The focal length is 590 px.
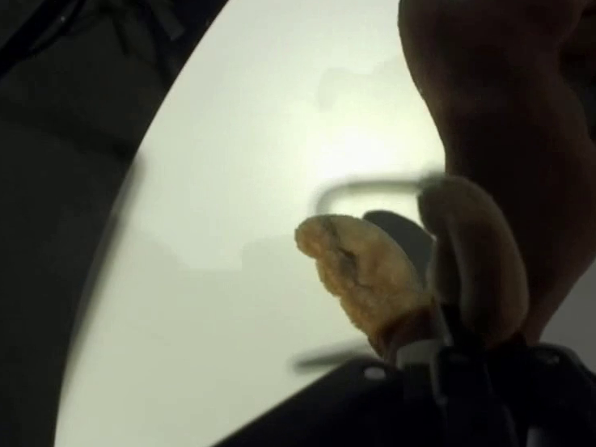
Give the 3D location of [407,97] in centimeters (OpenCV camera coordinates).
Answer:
(5.3, -6.1, 28.4)

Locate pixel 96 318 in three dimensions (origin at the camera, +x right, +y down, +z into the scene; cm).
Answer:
(-11.1, 5.3, 34.0)

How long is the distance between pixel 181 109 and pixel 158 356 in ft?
0.44

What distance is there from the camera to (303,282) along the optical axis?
0.31m

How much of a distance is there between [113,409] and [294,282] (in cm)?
13.2

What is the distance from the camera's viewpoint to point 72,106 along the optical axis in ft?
3.86

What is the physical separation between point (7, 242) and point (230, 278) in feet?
3.53

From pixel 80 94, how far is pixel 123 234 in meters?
0.93

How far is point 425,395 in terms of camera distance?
11.6 centimetres

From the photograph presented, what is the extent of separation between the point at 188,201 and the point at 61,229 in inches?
38.76

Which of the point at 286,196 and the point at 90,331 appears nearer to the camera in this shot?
the point at 286,196

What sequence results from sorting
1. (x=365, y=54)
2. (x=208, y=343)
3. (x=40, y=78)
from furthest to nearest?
(x=40, y=78), (x=208, y=343), (x=365, y=54)

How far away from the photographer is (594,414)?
9.4 centimetres

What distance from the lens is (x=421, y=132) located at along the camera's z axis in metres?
0.28

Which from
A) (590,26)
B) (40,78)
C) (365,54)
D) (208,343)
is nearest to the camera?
(590,26)

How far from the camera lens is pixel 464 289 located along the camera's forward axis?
0.13 m

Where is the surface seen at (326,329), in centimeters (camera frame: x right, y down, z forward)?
(1.5, 5.5, 30.7)

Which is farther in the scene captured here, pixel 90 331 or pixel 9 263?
pixel 9 263

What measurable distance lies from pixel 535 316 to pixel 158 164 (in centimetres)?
23.0

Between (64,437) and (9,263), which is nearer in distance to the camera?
(64,437)

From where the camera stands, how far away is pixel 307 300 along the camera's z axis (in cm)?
30.8

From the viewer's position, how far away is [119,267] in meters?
0.33

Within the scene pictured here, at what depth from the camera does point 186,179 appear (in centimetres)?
31.7
